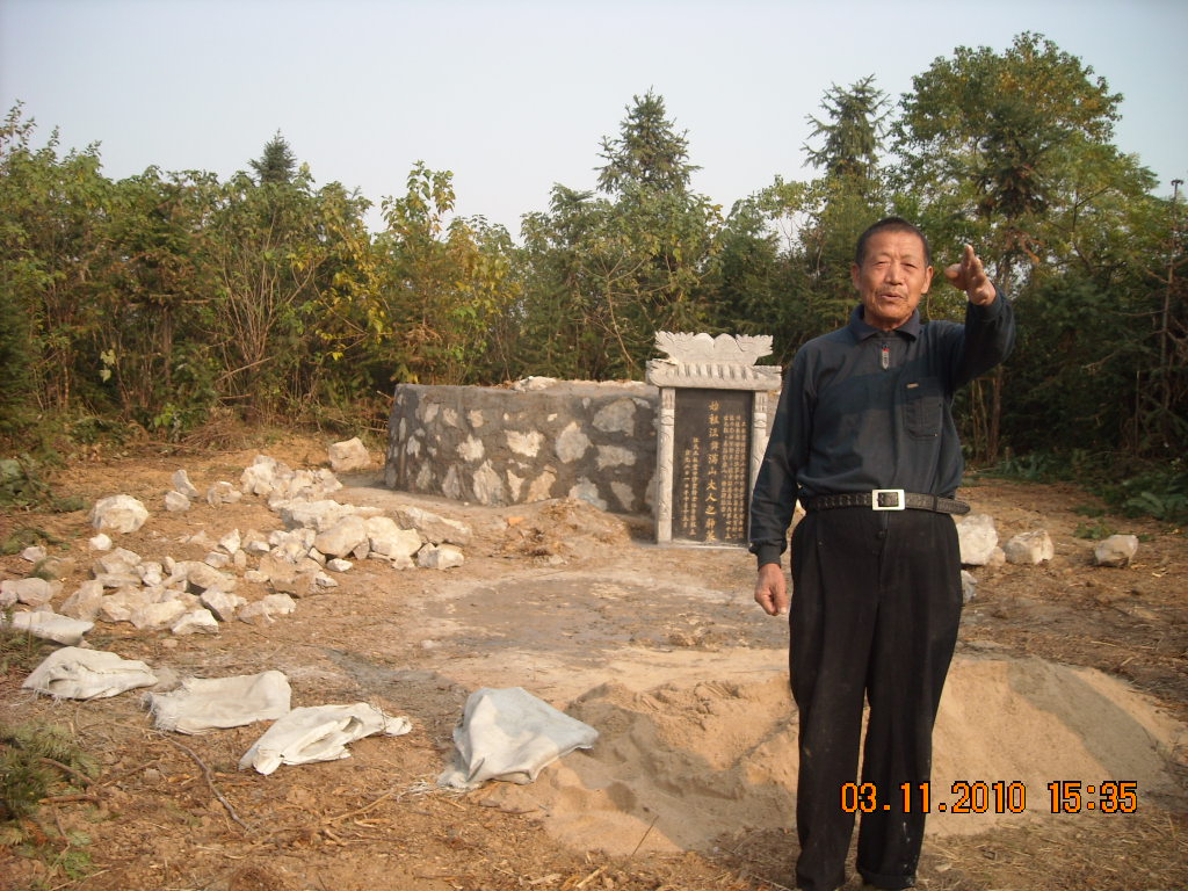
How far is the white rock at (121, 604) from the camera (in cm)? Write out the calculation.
Endpoints: (100, 604), (149, 604)
Actual size ~ 22.2 cm
Apparent size = 149 - 100 = 49 px
Focal length ~ 1200 px
Distance from the camera = focal length * actual size / apparent size = 1200 * 22.2 / 49 = 543.7 cm
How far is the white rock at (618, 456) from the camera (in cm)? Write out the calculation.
Endpoints: (594, 460), (635, 455)
Actual size ~ 30.7 cm
Apparent size = sqrt((635 - 594)**2 + (460 - 455)**2) = 41 px
Distance from the camera = focal length * actual size / apparent size = 1200 * 30.7 / 41 = 898.5 cm
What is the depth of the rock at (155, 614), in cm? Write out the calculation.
Endpoints: (130, 621), (187, 608)
Actual size ~ 25.3 cm
Apparent size = sqrt((187 - 130)**2 + (621 - 608)**2) = 58 px
Distance from the camera = focal length * actual size / apparent size = 1200 * 25.3 / 58 = 523.4 cm
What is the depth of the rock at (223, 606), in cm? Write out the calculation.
Endpoints: (201, 593), (237, 617)
Actual size ~ 20.5 cm
Apparent size = sqrt((237 - 201)**2 + (617 - 593)**2) = 43 px
Distance from the camera = focal length * actual size / apparent size = 1200 * 20.5 / 43 = 572.1 cm
